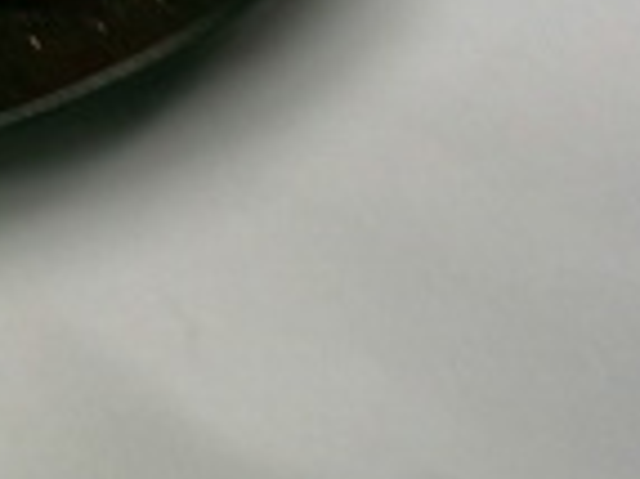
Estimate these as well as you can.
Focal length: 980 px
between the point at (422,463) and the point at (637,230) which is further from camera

the point at (637,230)

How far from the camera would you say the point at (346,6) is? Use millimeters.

~199 millimetres

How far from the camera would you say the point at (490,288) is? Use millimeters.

~156 millimetres

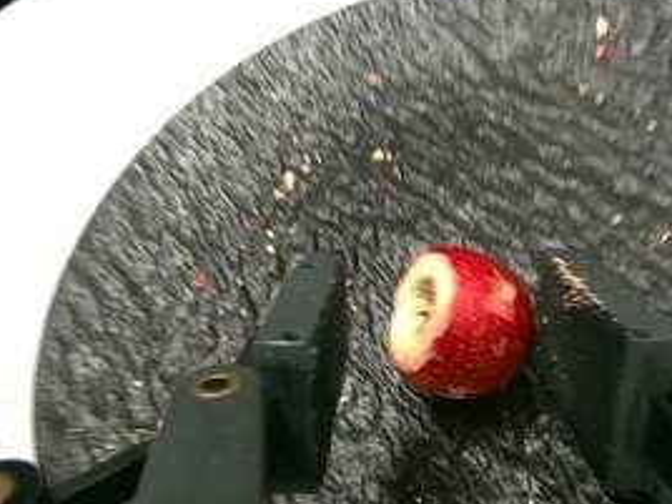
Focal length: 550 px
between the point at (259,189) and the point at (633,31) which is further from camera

the point at (259,189)

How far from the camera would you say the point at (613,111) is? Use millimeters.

~138 millimetres

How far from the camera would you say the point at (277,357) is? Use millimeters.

~74 millimetres

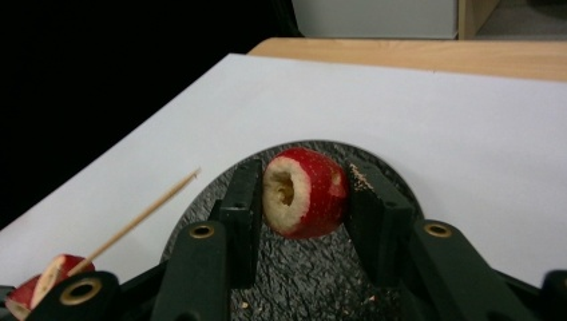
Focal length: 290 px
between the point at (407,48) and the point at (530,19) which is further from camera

the point at (530,19)

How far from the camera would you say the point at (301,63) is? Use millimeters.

~443 millimetres

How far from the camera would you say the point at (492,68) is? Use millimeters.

~306 millimetres

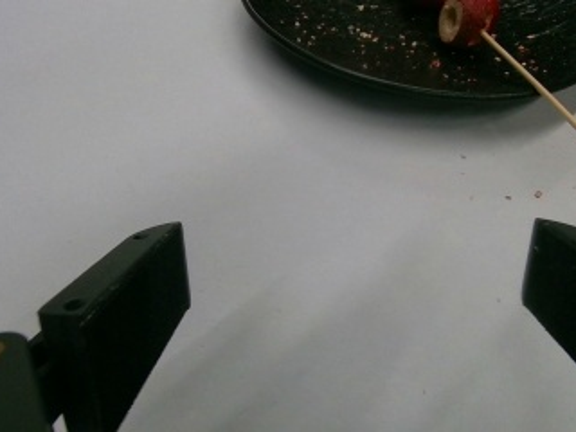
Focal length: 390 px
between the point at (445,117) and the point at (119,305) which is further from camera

the point at (445,117)

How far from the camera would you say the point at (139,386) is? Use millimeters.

~74 millimetres

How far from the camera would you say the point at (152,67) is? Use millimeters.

~205 millimetres

